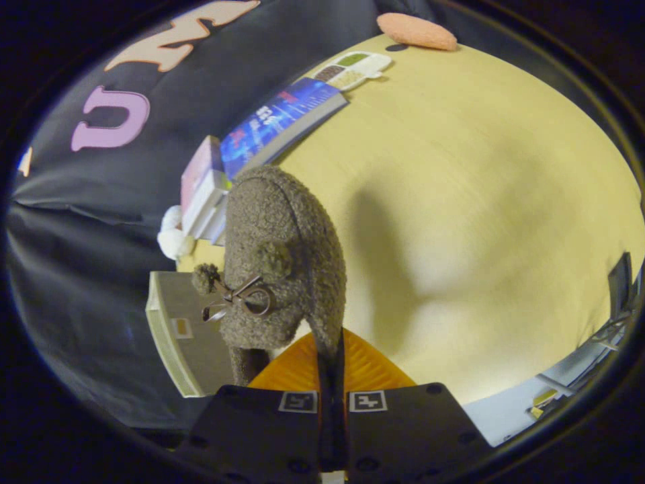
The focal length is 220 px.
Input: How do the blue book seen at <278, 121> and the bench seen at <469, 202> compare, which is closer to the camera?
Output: the bench
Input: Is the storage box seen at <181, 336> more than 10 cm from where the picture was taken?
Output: yes
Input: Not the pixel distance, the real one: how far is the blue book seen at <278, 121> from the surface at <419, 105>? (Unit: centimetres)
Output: approx. 24.3 cm
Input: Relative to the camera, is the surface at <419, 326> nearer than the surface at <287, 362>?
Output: no
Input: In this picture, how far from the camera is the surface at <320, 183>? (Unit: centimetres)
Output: approx. 32.8 cm
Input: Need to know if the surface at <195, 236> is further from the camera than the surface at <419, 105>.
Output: yes
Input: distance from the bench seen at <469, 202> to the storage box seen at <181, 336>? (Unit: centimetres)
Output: approx. 44.5 cm
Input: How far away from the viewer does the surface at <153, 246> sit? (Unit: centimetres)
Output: approx. 76.2 cm
